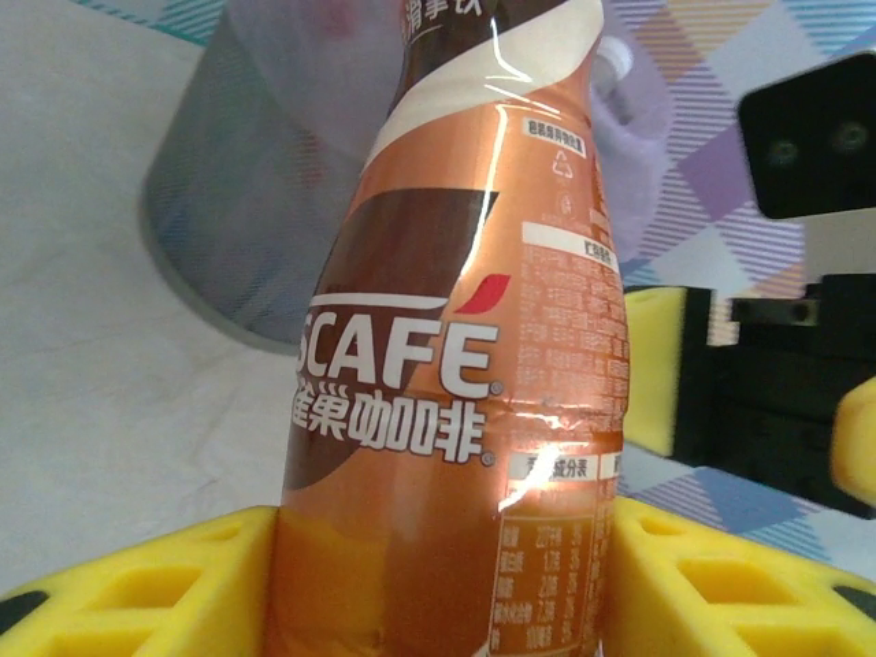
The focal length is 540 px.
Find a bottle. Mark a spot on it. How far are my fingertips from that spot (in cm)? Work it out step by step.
Where the fingertips would meet: at (434, 533), depth ≈ 9.3 cm
Bottle: at (466, 356), depth ≈ 6.8 cm
Forward = object depth - fingertip depth = 6.8 - 9.3 = -2.5 cm
Right of the fingertips ≈ 0.4 cm
Down from the fingertips ≈ -3.2 cm
Total distance = sqrt(forward^2 + right^2 + down^2) = sqrt((-2.5)^2 + 0.4^2 + (-3.2)^2) = 4.1 cm
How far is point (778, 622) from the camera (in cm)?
5.7
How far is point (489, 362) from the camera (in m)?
0.068
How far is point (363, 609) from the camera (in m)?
0.066
